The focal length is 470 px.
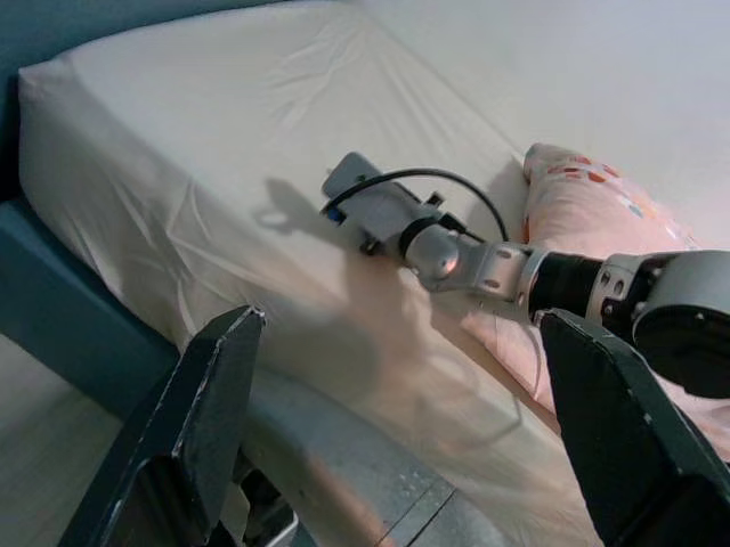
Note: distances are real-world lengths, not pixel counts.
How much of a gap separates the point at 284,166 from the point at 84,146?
0.603 ft

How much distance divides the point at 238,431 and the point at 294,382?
34.2 centimetres

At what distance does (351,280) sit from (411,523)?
0.206 metres

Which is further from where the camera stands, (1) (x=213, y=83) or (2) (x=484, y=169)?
(2) (x=484, y=169)

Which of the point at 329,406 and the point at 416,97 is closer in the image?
the point at 329,406

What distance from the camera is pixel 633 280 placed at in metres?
0.266

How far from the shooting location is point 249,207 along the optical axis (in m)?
0.429

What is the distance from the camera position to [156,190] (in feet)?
1.317

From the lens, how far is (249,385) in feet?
0.314

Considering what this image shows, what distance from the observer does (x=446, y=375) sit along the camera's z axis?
0.408 m

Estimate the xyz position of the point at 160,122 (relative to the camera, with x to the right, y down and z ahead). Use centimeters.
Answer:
(-19.6, -14.1, 43.6)

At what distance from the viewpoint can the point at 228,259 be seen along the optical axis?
15.93 inches

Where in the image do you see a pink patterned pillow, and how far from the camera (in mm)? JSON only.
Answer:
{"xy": [582, 194], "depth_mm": 648}

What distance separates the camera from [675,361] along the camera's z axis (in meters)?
0.249

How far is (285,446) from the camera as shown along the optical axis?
34.8 centimetres

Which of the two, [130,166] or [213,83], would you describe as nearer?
[130,166]

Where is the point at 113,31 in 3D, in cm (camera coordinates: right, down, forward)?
(-24.3, -23.0, 44.0)

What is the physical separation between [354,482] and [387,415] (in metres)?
0.110
